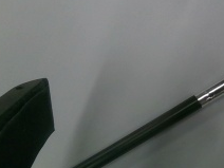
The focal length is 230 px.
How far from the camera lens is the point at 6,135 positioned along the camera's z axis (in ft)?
0.22

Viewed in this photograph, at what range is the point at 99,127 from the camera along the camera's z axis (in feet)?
0.43

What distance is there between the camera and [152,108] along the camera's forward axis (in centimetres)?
12.7

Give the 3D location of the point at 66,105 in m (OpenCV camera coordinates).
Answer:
(-0.026, 0.012, 0.136)

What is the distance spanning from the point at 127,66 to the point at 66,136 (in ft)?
0.17

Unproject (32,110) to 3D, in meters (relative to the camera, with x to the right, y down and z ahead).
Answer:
(-0.026, 0.009, 0.079)

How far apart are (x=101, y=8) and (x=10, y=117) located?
91 millimetres

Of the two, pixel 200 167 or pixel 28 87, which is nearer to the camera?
pixel 28 87

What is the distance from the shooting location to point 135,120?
5.04 inches

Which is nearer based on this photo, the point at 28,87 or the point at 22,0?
the point at 28,87

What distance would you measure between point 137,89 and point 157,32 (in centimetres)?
3.5

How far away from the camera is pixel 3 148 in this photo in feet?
0.22

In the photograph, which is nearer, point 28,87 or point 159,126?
point 28,87

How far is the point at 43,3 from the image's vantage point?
14.5 centimetres

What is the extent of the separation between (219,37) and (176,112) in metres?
0.05

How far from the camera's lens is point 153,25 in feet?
0.43

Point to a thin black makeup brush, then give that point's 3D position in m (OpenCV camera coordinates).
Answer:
(153,126), at (0.023, 0.023, 0.125)

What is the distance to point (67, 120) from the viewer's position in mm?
135
